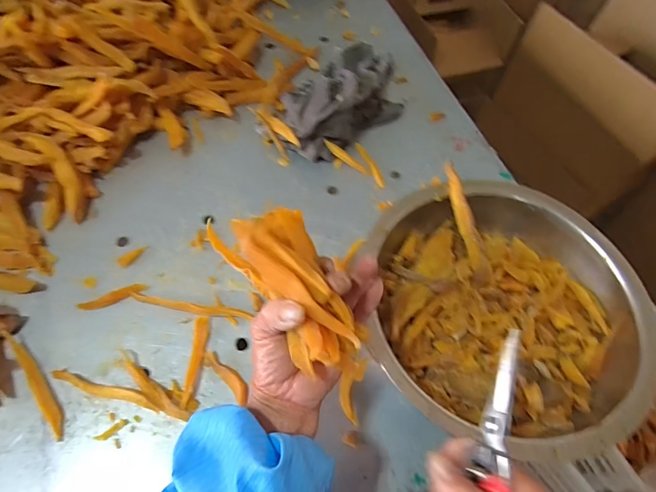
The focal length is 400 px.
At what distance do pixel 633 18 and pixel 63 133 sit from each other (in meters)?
1.34

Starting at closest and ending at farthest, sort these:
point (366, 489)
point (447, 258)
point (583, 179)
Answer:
1. point (366, 489)
2. point (447, 258)
3. point (583, 179)

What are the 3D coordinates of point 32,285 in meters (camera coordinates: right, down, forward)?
(-0.337, 0.045, 0.458)

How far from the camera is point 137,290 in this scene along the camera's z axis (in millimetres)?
464

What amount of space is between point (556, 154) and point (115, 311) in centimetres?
109.7

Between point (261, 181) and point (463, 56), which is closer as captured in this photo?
point (261, 181)

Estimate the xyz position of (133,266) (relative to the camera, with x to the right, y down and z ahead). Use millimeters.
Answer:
(-233, 25, 480)

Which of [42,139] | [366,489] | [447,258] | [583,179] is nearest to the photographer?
[366,489]

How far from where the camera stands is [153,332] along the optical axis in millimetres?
440

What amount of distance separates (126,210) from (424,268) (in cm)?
38.6

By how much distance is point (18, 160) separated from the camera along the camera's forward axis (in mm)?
501

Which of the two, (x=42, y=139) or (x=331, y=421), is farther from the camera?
(x=42, y=139)

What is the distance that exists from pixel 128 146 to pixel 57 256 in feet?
0.59

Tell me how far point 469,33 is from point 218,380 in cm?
158.9

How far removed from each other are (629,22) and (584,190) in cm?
46.1

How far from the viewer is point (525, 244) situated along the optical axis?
0.49m

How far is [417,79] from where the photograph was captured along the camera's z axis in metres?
0.67

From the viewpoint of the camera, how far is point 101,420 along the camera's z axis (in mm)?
399

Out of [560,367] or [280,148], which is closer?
[560,367]

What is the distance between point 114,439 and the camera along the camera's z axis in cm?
39.0

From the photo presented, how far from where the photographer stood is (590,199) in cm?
106.2

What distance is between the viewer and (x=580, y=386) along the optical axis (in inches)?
15.90

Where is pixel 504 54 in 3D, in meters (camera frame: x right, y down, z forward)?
(0.630, -0.683, 1.429)
